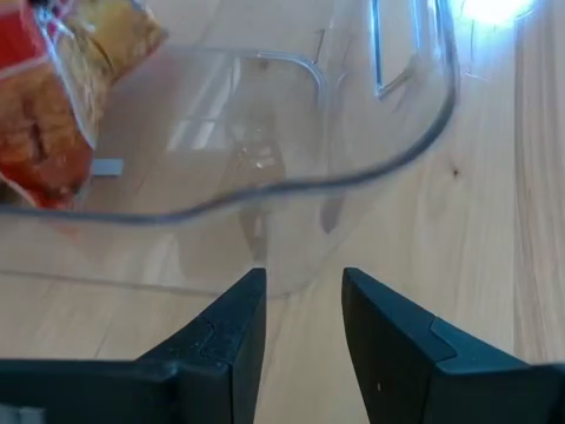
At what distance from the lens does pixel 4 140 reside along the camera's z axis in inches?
4.93

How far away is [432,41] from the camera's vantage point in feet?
0.80

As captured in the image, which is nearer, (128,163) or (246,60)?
(128,163)

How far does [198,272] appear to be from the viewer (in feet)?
0.55

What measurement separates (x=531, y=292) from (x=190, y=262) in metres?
0.15

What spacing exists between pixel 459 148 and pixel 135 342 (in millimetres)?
185

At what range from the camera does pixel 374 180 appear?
19.4cm

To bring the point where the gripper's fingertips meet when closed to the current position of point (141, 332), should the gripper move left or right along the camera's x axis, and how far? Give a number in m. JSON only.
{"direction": "left", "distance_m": 0.064}

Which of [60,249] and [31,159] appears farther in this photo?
[60,249]

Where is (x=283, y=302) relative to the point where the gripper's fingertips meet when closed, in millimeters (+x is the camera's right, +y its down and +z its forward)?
(-5, 18, 54)

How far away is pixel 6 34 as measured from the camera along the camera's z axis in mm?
108

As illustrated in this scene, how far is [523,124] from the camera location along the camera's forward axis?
0.22 m

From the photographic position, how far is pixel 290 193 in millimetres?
188

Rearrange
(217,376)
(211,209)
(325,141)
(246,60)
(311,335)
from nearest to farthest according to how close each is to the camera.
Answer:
(217,376) → (311,335) → (211,209) → (325,141) → (246,60)

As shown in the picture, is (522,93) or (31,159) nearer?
(31,159)

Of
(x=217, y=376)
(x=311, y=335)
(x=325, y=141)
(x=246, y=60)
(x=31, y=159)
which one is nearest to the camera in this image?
(x=217, y=376)

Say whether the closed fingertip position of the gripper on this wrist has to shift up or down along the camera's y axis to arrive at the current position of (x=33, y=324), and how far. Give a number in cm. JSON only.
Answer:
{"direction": "down", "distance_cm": 2.6}

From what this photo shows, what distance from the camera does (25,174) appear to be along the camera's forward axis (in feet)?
0.45

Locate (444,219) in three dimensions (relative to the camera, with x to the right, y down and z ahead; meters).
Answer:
(0.078, 0.004, 0.186)

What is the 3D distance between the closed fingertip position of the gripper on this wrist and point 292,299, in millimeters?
57

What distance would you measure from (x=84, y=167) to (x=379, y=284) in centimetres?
12.2

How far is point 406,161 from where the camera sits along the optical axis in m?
0.20

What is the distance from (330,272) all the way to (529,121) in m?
0.15

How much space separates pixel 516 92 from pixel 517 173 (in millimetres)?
59

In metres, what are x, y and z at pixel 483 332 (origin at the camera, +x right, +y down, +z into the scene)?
(0.085, 0.051, 0.163)

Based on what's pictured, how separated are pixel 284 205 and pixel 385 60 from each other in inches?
4.70

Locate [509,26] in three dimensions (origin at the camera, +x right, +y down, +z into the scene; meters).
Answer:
(0.149, -0.122, 0.256)
